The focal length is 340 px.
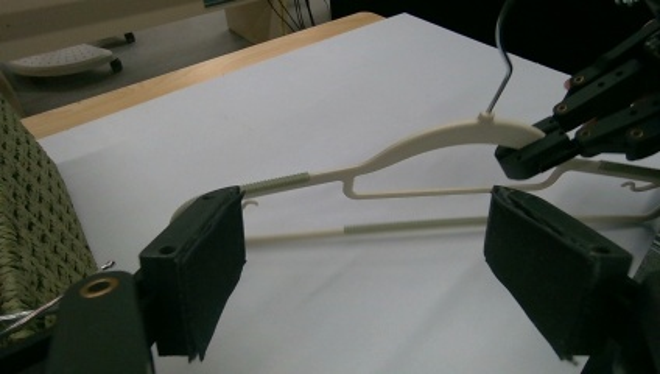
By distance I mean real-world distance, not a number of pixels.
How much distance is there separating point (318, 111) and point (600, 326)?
14.93 inches

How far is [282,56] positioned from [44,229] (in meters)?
0.41

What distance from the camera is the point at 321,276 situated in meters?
0.26

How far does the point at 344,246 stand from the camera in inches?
11.17

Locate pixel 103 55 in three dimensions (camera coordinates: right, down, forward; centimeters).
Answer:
(-106.9, -62.1, 157.9)

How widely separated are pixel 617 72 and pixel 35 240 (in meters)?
0.34

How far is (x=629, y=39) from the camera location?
202 millimetres

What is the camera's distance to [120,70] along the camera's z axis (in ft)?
5.48

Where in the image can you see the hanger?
(421, 144)

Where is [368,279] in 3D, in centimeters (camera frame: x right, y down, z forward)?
(2.9, 7.2, 26.3)

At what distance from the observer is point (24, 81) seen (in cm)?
158.0

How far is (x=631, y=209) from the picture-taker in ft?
1.03

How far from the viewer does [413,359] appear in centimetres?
22.3

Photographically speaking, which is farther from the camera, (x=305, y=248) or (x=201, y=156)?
(x=201, y=156)

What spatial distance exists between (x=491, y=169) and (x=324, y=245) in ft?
0.65

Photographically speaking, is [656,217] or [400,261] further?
[656,217]

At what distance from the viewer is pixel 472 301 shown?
252 mm

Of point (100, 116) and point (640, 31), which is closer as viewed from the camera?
point (640, 31)
